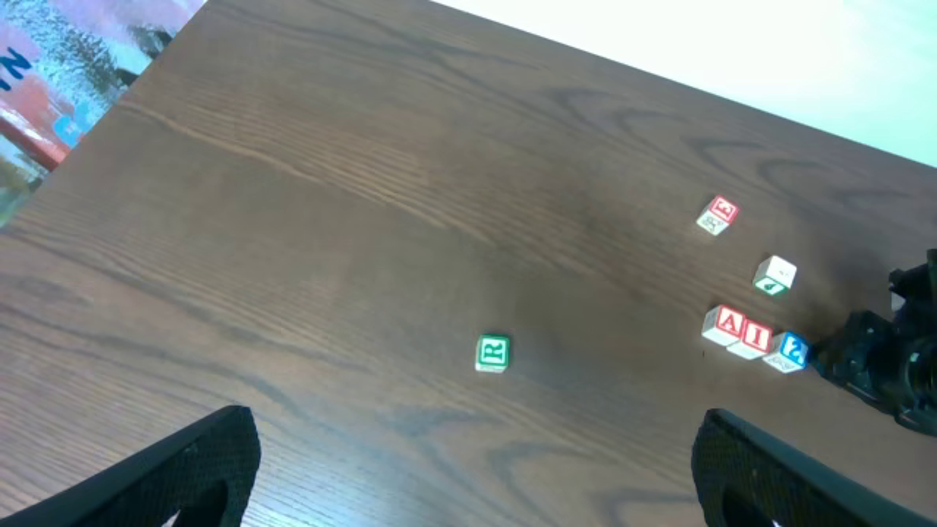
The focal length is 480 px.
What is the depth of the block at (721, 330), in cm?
51.9
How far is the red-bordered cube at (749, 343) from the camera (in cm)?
51.9
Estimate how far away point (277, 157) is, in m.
0.579
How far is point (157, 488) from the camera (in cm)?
6.7
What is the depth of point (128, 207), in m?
0.538
